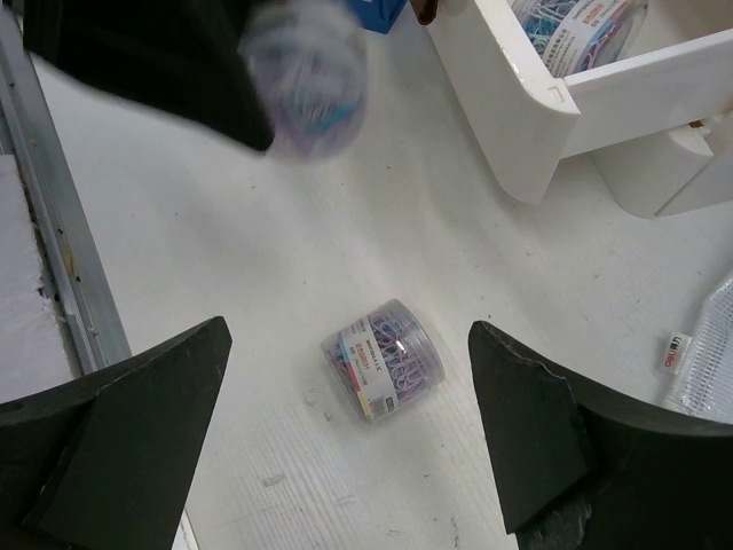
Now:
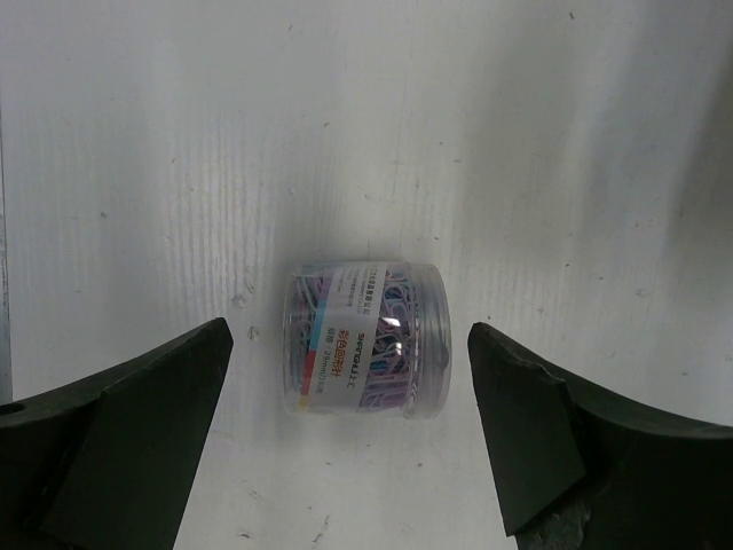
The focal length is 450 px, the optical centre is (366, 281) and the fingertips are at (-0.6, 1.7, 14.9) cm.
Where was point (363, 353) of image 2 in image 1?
[375, 350]
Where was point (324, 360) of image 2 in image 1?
[356, 363]
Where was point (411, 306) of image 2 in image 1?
[389, 320]
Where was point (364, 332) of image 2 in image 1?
[368, 339]
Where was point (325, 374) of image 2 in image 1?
[362, 370]
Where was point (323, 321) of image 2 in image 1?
[345, 346]
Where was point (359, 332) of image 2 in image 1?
[365, 340]
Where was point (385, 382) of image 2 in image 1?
[401, 366]
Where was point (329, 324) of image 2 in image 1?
[348, 346]
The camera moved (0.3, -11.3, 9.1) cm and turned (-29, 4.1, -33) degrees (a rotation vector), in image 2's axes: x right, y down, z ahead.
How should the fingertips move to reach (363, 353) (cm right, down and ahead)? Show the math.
Same point in image 1: (375, 350)
Lens distortion: small
Without the rotation = (375, 350) rotated by (29, -4.1, 33) degrees = (370, 111)
Shift in y = 111 - 353 = -242 px
Pixels from centre = 111 - 281 = -170 px
Depth = (focal length × move down - pixels from centre × move ahead) / shift = (450 × (-11.3) - (-170) × 9.1) / (-242) = (-5085 - (-1547)) / (-242) = -3538 / (-242) = 14.6 cm
Right of the camera = (x - centre x) × depth / focal length = (363 - 366) × 14.6 / 450 = -0.1 cm
Down from the camera = (y - centre y) × depth / focal length = (353 - 281) × 14.6 / 450 = 2.3 cm
Offset = (right, down, depth) - fingertips = (-0.1, 2.3, 14.6) - (-0.6, 1.7, 14.9) = (0.5, 0.6, -0.3) cm
Is that point where the fingertips would close? yes
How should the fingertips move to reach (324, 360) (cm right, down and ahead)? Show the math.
Same point in image 1: (356, 363)
Lens distortion: small
Without the rotation = (356, 363) rotated by (29, -4.1, 33) degrees = (346, 112)
Shift in y = 112 - 360 = -248 px
Pixels from centre = 112 - 281 = -169 px
Depth = (focal length × move down - pixels from centre × move ahead) / shift = (450 × (-11.3) - (-169) × 9.1) / (-248) = (-5085 - (-1537.9)) / (-248) = -3547.1 / (-248) = 14.3 cm
Right of the camera = (x - centre x) × depth / focal length = (324 - 366) × 14.3 / 450 = -1.3 cm
Down from the camera = (y - centre y) × depth / focal length = (360 - 281) × 14.3 / 450 = 2.5 cm
Offset = (right, down, depth) - fingertips = (-1.3, 2.5, 14.3) - (-0.6, 1.7, 14.9) = (-0.7, 0.8, -0.6) cm
Is that point where the fingertips would close? yes
